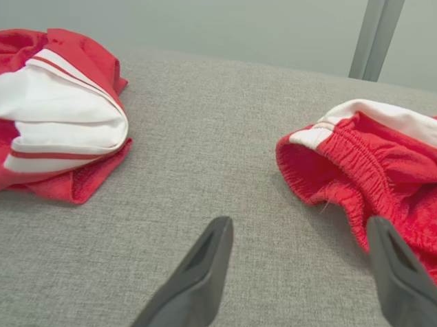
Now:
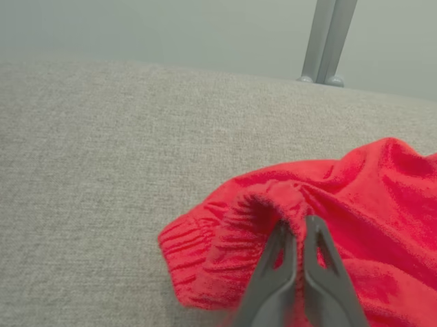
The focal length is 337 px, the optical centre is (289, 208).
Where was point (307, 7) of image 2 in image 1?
[354, 24]
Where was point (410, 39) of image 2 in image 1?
out of view
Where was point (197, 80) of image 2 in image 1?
[270, 70]
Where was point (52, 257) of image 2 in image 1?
[192, 152]
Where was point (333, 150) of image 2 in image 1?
hidden
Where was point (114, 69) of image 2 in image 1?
[211, 60]
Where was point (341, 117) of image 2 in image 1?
[379, 98]
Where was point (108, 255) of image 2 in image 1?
[225, 155]
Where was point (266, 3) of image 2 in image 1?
[320, 21]
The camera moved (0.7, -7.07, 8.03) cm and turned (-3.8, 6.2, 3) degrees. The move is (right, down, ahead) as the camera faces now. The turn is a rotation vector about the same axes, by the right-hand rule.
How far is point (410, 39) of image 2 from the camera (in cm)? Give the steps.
In image 1: out of view, so can't triangulate
Estimated depth ≈ 62.6 cm
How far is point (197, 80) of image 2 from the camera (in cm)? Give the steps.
In image 1: (270, 70)
Lens distortion: small
With the camera's turn undone = (270, 70) rotated by (3.8, -6.2, -3) degrees = (224, 43)
Parallax in y = 43 − 80 = -37 px
Pixels from centre = 43 − 208 = -165 px
Depth = (focal length × move down − pixels from centre × move ahead) ÷ parallax = (337 × (-7.07) − (-165) × 8.03) ÷ (-37) = (-2382.59 − (-1324.95)) ÷ (-37) = -1057.64 ÷ (-37) = 28.6 cm
